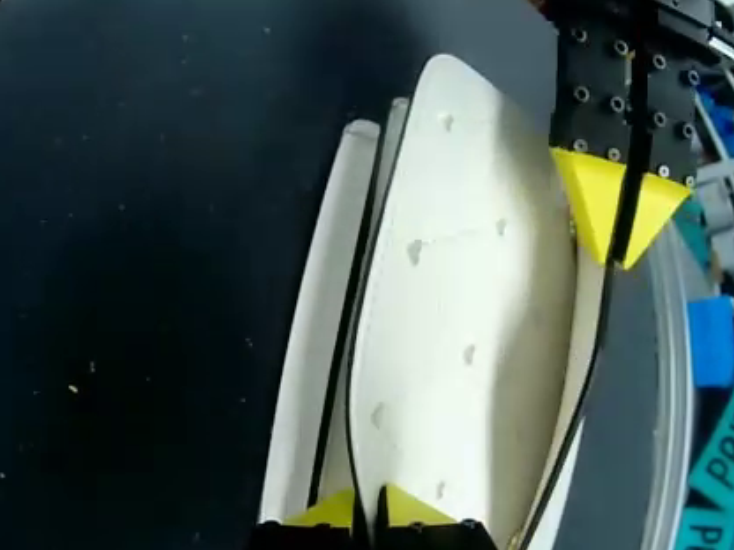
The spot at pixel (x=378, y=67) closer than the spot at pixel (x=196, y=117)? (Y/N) N
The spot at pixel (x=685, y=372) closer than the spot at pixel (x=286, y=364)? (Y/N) N
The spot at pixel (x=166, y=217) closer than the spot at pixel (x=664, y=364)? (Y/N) Y
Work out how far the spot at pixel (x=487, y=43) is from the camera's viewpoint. 30.3 cm
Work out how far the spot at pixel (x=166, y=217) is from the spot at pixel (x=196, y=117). 5.0 cm
